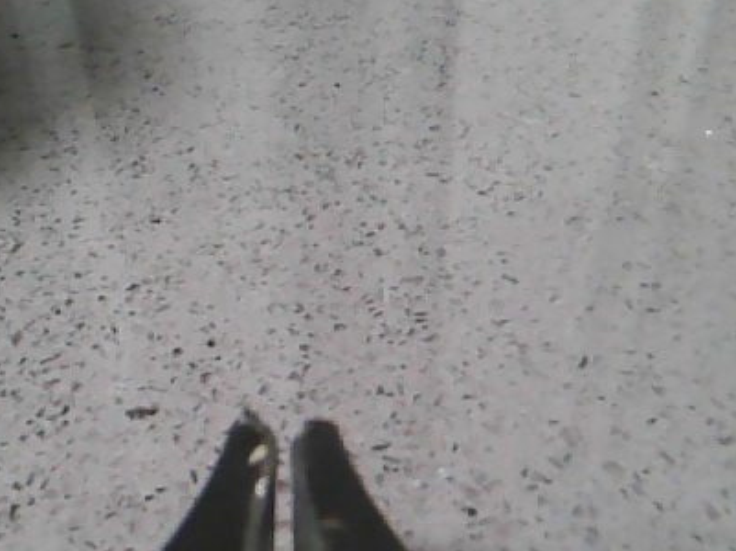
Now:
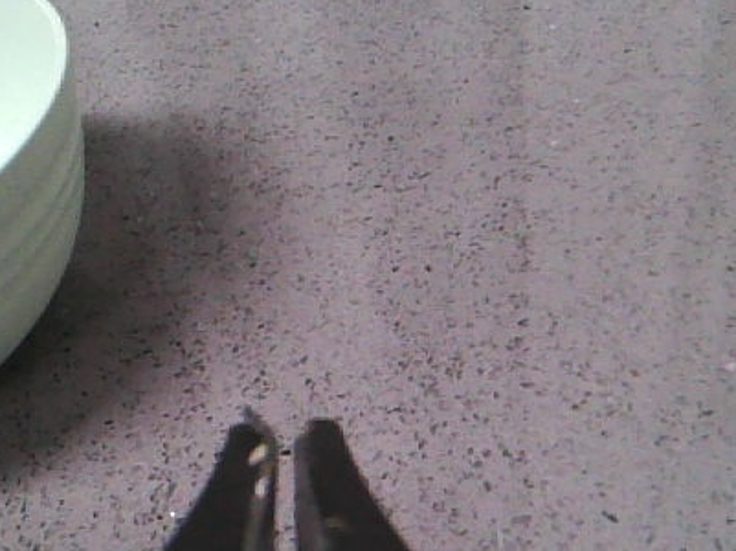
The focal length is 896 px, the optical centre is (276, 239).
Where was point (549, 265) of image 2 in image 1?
[467, 86]
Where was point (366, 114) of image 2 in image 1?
out of view
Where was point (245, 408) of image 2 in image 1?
[116, 185]
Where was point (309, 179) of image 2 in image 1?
[220, 16]
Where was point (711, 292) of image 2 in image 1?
[634, 110]
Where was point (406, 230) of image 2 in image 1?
[318, 56]
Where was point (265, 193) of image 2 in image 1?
[171, 24]
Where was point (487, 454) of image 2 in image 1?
[381, 228]
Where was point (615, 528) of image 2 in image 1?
[516, 288]
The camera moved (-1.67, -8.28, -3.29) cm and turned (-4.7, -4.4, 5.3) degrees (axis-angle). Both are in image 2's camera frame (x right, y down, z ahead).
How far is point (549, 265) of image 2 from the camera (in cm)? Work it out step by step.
Same point in image 1: (467, 86)
Lens distortion: small
With the camera's turn undone = (467, 86) rotated by (4.7, 4.4, -5.3) degrees = (525, -16)
Shift in y = -16 - 265 = -281 px
Pixels from centre = -16 - 239 = -255 px
Depth = (focal length × move down - pixels from centre × move ahead) / shift = (896 × (-8.28) - (-255) × (-3.29)) / (-281) = (-7418.88 - 838.95) / (-281) = -8257.83 / (-281) = 29.4 cm
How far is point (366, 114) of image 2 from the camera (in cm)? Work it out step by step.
Same point in image 1: out of view, so can't triangulate
Estimated depth ≈ 37.9 cm
